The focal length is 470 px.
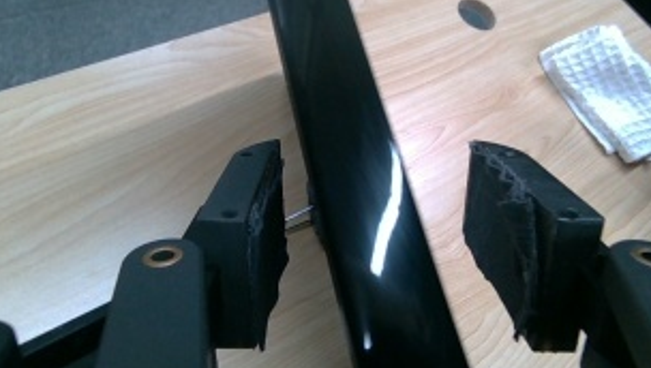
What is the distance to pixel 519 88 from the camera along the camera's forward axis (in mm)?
496

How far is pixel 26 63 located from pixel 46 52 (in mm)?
49

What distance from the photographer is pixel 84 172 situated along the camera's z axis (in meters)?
0.342

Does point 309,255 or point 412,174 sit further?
point 412,174

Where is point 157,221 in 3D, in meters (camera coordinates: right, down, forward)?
(-0.122, 0.027, 0.341)

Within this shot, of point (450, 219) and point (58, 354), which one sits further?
point (450, 219)

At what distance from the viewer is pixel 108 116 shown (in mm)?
365

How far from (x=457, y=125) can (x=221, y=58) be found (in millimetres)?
232

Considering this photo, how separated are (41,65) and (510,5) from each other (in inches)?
40.47

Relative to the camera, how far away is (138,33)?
1.181 metres

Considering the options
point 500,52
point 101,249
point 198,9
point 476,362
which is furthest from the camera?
point 198,9

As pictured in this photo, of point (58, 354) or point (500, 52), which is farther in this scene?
point (500, 52)

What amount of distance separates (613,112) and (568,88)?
2.03 inches

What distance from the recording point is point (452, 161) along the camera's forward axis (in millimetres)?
433

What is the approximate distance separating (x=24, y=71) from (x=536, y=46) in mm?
1075

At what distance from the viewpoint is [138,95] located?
379 mm

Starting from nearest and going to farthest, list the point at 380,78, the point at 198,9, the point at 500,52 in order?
the point at 380,78, the point at 500,52, the point at 198,9

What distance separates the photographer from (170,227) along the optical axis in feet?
1.119

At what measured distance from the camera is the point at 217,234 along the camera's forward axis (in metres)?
0.074

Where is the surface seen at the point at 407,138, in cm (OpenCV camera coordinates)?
(7.7, -4.3, 43.0)

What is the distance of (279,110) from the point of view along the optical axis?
40.8cm

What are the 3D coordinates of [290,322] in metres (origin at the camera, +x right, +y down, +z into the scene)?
(-0.025, 0.098, 0.334)

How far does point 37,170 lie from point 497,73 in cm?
44.1
